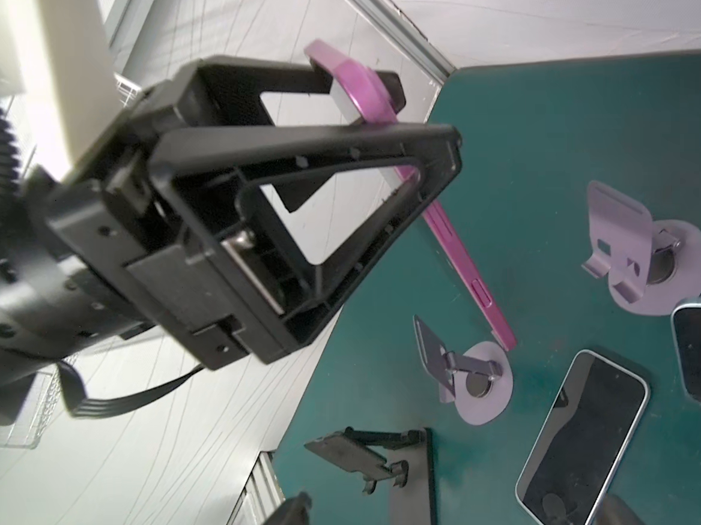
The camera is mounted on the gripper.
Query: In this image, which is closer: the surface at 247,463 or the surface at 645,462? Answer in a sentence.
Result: Pretty sure it's the surface at 645,462.
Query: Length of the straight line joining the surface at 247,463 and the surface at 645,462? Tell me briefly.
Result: Straight line: 0.70 m.
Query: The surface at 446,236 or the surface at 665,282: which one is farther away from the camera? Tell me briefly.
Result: Farther: the surface at 665,282
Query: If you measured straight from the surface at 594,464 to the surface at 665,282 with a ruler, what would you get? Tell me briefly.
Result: Close to 0.16 m.
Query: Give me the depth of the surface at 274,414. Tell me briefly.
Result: Estimated at 0.79 m.
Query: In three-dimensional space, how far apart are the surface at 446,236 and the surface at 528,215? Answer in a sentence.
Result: I get 0.35 m.
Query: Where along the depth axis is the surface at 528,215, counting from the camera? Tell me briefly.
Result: 0.45 m.
